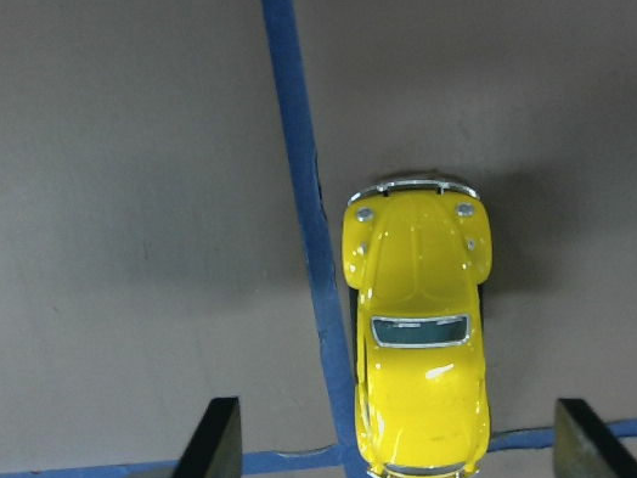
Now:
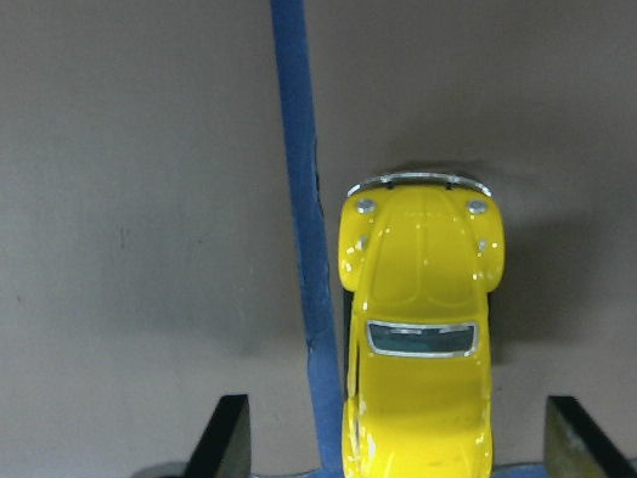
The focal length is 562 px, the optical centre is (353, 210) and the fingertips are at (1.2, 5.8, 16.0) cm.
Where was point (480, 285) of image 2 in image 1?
[471, 277]
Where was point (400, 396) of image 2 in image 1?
[403, 382]
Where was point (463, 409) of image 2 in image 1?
[460, 390]
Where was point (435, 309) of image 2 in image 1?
[432, 304]
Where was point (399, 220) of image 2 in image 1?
[395, 226]
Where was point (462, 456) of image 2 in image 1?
[462, 430]
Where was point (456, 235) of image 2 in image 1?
[447, 235]
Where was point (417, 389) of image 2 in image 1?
[419, 375]
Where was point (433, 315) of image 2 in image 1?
[430, 309]
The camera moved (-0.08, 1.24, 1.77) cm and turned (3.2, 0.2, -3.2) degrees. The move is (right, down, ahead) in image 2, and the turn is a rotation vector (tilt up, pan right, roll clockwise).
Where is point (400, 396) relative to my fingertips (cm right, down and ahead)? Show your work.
Match in image 1: (403, 382)
Lens distortion: small
Corrected for the turn = (403, 382) rotated by (-3.2, -0.2, 3.2) degrees = (391, 419)
Disparity in y = 419 - 396 = 23 px
Pixels from centre = 419 - 210 = 209 px
Depth = (focal length * move down - pixels from centre * move ahead) / disparity = (562 * 1.24 - 209 * 1.77) / 23 = (696.88 - 369.93) / 23 = 326.95 / 23 = 14.2 cm
Right of the camera = (x - centre x) * depth / focal length = (400 - 353) * 14.2 / 562 = 1.2 cm
Down from the camera = (y - centre y) * depth / focal length = (396 - 210) * 14.2 / 562 = 4.7 cm
From the fingertips = (right, down, depth) - fingertips = (1.2, 4.7, 14.2) - (1.2, 5.8, 16.0) = (0.0, -1.1, -1.8) cm
Would closing now pinch that exact spot? maybe
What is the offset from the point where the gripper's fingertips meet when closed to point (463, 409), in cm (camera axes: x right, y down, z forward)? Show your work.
Match in image 1: (460, 390)
Lens distortion: small
Corrected for the turn = (460, 390) rotated by (-3.2, -0.2, 3.2) degrees = (449, 431)
Disparity in y = 431 - 409 = 22 px
Pixels from centre = 431 - 210 = 221 px
Depth = (focal length * move down - pixels from centre * move ahead) / disparity = (562 * 1.24 - 221 * 1.77) / 22 = (696.88 - 391.17) / 22 = 305.71 / 22 = 13.9 cm
Right of the camera = (x - centre x) * depth / focal length = (463 - 353) * 13.9 / 562 = 2.7 cm
Down from the camera = (y - centre y) * depth / focal length = (409 - 210) * 13.9 / 562 = 4.9 cm
From the fingertips = (right, down, depth) - fingertips = (2.7, 4.9, 13.9) - (1.2, 5.8, 16.0) = (1.5, -0.9, -2.1) cm
Would closing now pinch that exact spot? maybe
